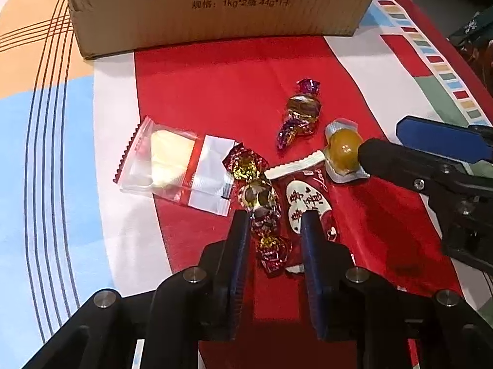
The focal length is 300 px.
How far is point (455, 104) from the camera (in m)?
0.252
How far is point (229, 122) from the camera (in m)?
0.182
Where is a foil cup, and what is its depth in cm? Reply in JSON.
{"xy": [345, 149], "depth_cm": 17.5}
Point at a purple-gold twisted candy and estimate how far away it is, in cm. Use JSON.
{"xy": [301, 111], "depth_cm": 17.8}
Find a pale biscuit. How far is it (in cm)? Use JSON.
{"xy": [168, 161], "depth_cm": 14.9}
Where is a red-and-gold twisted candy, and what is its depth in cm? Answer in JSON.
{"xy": [261, 197], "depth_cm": 14.2}
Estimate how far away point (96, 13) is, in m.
0.153
